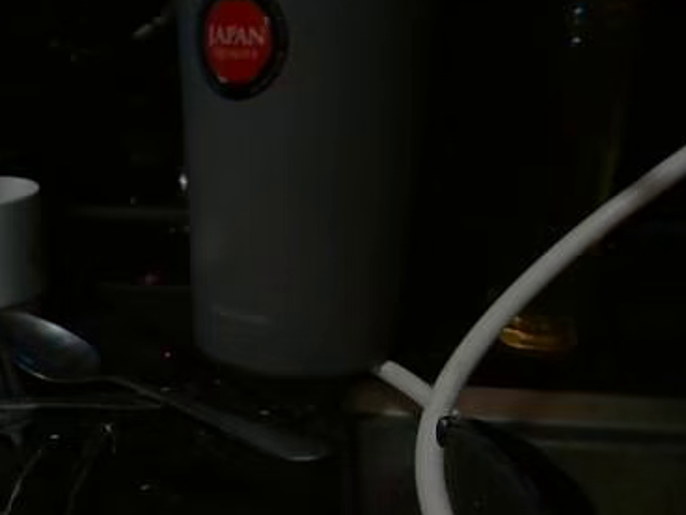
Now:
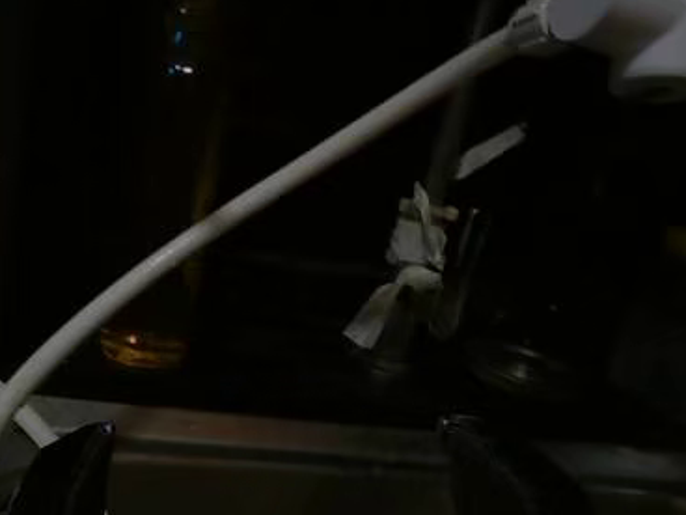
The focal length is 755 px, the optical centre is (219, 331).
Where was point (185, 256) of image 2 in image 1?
[612, 230]
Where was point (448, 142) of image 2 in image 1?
out of view
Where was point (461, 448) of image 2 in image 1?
on the gripper
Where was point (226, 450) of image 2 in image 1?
[643, 436]
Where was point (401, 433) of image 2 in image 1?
out of view
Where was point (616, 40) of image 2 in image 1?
out of view
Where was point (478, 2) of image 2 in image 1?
out of view
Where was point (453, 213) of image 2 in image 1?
out of view
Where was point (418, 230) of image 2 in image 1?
out of view
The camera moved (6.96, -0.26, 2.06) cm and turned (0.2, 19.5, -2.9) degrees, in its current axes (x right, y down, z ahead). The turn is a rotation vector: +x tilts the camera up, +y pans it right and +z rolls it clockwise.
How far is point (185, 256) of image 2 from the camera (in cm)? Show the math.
In image 1: (612, 230)
Lens distortion: small
With the camera's turn undone = (612, 230) rotated by (-0.2, -19.5, 2.9) degrees = (329, 255)
Parallax in x = 329 - 185 = 144 px
Pixels from centre = 329 - 219 = 110 px
Depth = (focal length · move right - pixels from centre · move ahead) / parallax = (755 · 6.96 - 110 · 2.06) / 144 = (5254.8 - 226.6) / 144 = 5028.2 / 144 = 34.9 cm
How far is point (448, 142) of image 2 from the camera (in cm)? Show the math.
In image 1: out of view, so can't triangulate
Depth by eye ≈ 42.0 cm
